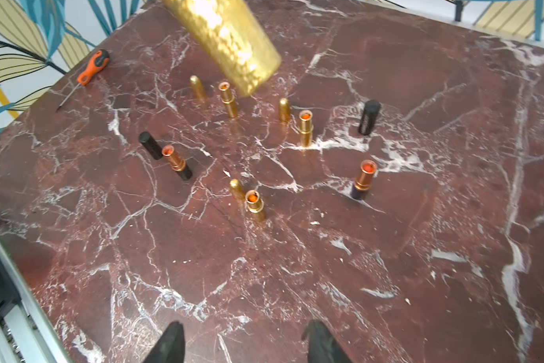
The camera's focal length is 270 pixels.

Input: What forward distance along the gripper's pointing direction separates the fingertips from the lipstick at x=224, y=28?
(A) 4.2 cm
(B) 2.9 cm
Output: (B)
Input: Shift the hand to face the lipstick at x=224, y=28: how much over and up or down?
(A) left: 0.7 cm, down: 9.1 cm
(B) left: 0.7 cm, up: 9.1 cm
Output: (B)
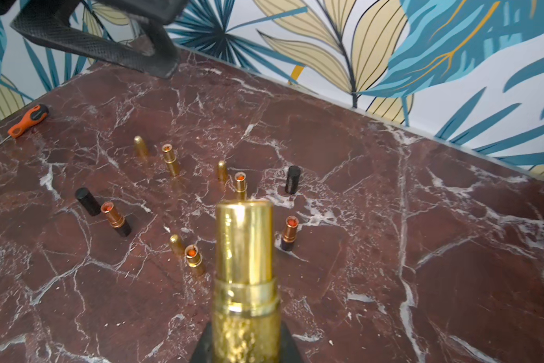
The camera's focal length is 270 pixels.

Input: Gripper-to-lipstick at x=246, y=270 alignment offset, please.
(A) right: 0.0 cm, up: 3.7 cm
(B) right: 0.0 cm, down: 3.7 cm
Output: (A)
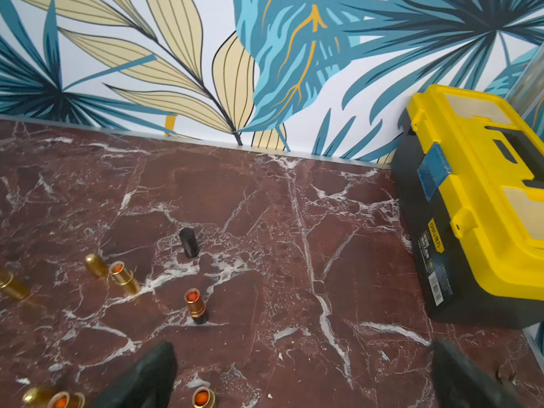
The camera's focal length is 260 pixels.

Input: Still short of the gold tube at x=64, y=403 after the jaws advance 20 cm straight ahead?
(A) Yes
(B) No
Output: (B)
